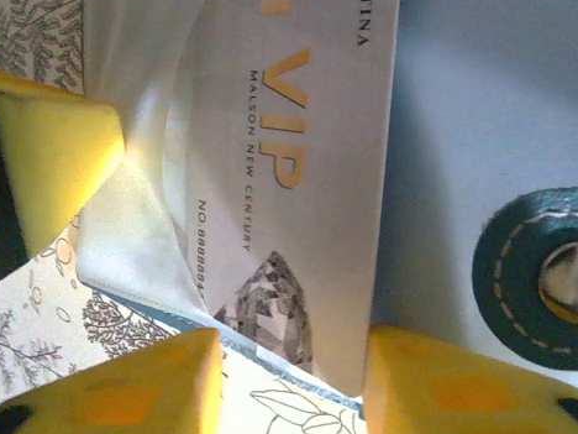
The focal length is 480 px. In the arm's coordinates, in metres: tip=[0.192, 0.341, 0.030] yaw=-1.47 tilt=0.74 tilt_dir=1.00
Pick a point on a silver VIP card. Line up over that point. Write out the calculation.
Silver VIP card: at (306, 145)
Spot straight below the gripper: (296, 349)
Error right in the picture ≈ 0.005 m
Error up in the picture ≈ 0.040 m
Picture right, in the arm's axes = (cos(yaw), sin(yaw)) = (cos(-1.47), sin(-1.47)) = (0.101, -0.995)
Picture up, in the arm's axes = (-sin(yaw), cos(yaw)) = (0.995, 0.101)
Move = error right · picture right + error up · picture up = 0.005 · (0.101, -0.995) + 0.040 · (0.995, 0.101) = (0.040, -0.001) m
Goal = tip + move = (0.192, 0.341) + (0.040, -0.001) = (0.232, 0.340) m
Length of the move = √(0.040² + (-0.001)²) = 0.040 m
Already lined up (within 0.02 m)? 0.040 ≥ 0.02, so no
